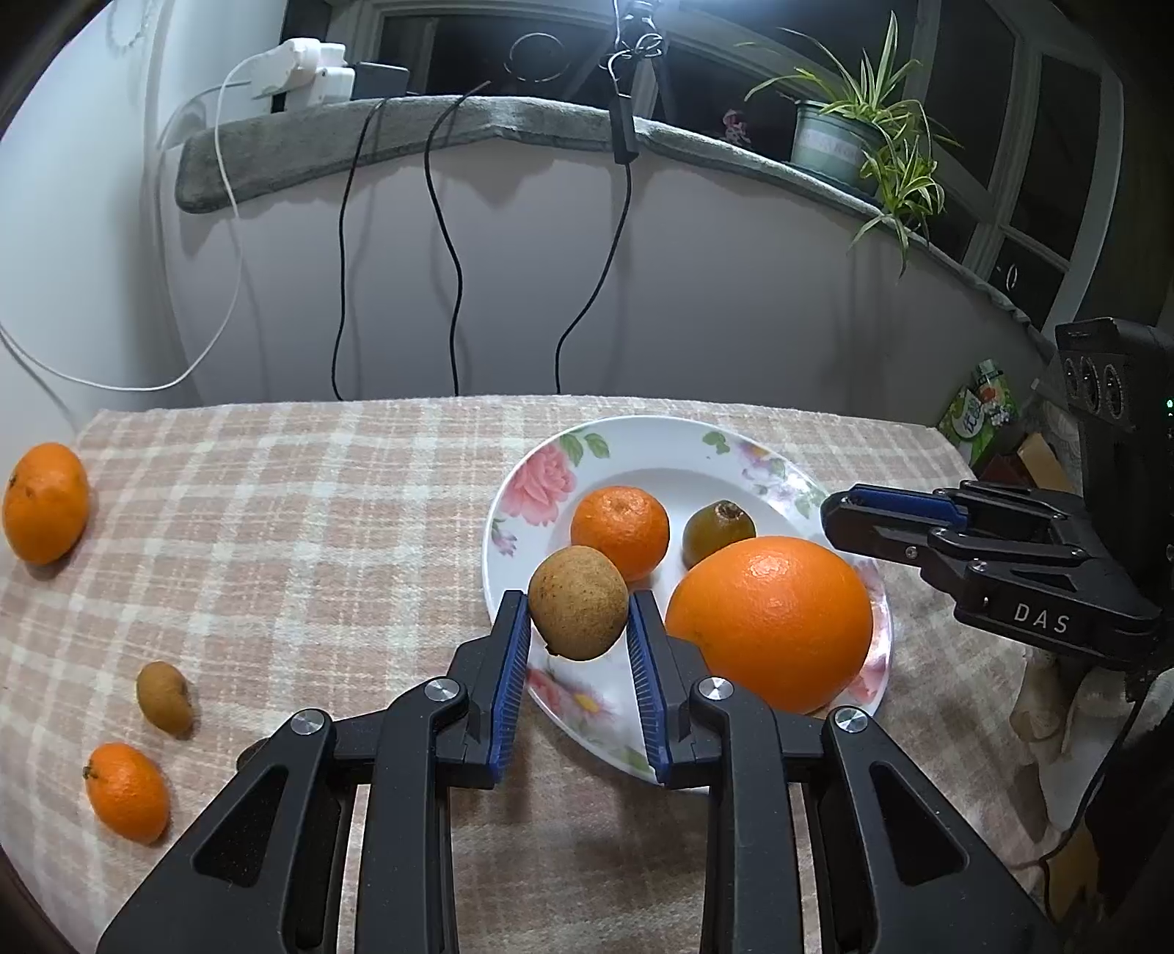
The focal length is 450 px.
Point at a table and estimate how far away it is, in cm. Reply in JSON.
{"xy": [293, 529], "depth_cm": 17.6}
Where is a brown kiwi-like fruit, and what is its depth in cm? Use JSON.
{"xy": [577, 601], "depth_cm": 10.6}
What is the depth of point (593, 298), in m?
0.401
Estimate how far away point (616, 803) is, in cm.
12.3
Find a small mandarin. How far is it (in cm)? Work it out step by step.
Location: (621, 529)
Opposite edges: (583, 499), (664, 557)
Span in the image = √((664 − 583)² + (557 − 499)²) = 100 px
True span ≈ 3.9 cm
Distance = focal length × true span / span in the image = 450 × 3.9 / 100 = 17.6 cm
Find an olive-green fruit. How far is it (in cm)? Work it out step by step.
Location: (717, 523)
Opposite edges: (681, 545), (746, 513)
Span in the image = √((746 − 681)² + (545 − 513)²) = 72 px
True span ≈ 3.1 cm
Distance = focal length × true span / span in the image = 450 × 3.1 / 72 = 19.4 cm
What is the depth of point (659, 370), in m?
0.491
